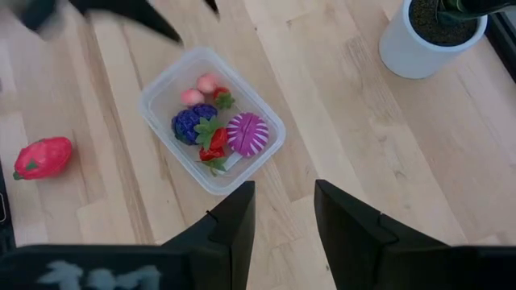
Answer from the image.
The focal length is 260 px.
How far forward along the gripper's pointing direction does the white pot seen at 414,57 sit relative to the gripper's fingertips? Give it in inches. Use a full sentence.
Along where the gripper points, the separation between its tips and the white pot seen at 414,57 is 9.5 in.
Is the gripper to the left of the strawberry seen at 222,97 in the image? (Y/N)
N
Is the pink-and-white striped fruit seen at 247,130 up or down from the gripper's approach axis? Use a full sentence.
To aim directly at the pink-and-white striped fruit seen at 247,130, the end effector must shift, in its own frame, down.
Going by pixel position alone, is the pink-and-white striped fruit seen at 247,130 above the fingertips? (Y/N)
Y.
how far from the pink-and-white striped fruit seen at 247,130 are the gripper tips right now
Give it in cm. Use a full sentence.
Measured from the fingertips, the pink-and-white striped fruit seen at 247,130 is 21.3 cm away.
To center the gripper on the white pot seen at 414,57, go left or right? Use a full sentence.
Compared with the jaws, the white pot seen at 414,57 is off to the right.
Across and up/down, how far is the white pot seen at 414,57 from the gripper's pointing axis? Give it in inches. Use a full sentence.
The in-plane displacement from the gripper axis to the white pot seen at 414,57 amounts to 7.1 in right and 1.8 in up.
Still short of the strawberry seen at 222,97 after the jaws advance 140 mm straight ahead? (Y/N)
Y
